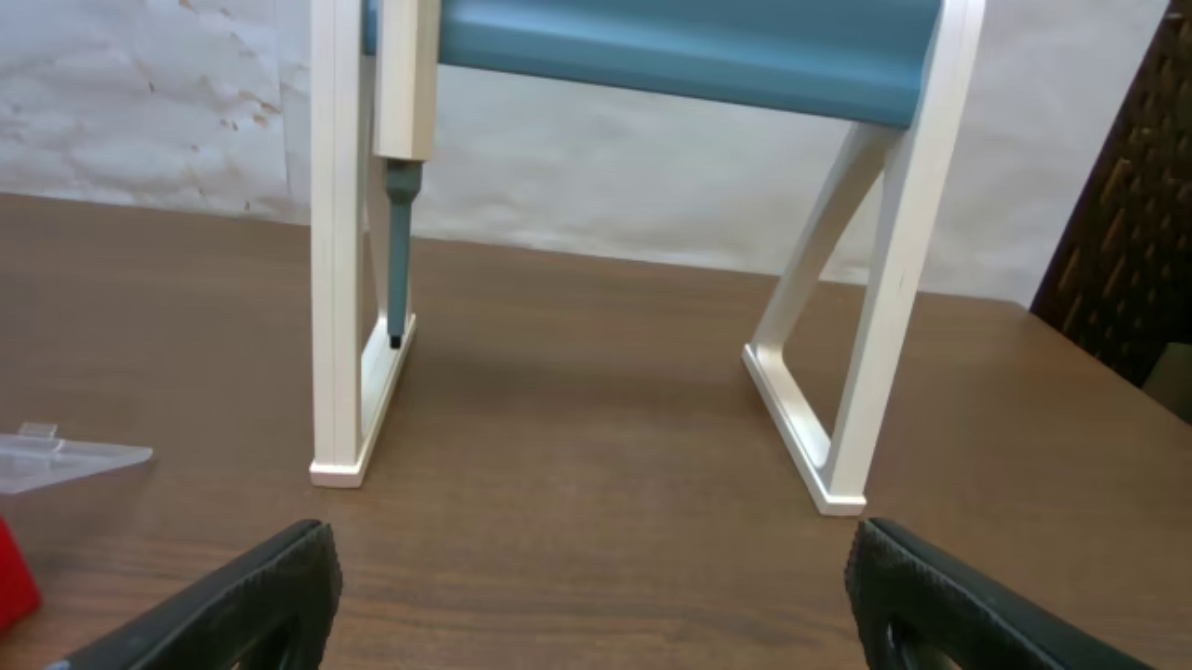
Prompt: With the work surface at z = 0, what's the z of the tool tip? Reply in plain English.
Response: The drop is 0.171 metres.

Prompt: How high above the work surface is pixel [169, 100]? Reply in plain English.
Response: It's 0.101 metres up.

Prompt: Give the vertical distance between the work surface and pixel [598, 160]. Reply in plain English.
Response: It's 0.093 metres up.

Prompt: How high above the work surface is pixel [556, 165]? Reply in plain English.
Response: Its height is 0.084 metres.

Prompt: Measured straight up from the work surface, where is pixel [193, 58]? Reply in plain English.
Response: It's 0.138 metres up.

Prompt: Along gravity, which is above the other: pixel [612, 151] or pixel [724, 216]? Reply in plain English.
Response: It's pixel [612, 151].

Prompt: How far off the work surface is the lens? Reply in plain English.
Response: It's 0.249 metres up.

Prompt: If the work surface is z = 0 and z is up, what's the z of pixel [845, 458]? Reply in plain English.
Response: It's 0.039 metres up.

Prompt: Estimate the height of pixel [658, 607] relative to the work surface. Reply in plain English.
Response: It's 0.000 metres up.

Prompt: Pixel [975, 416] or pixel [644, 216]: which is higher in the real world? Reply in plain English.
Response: Pixel [644, 216] is higher.

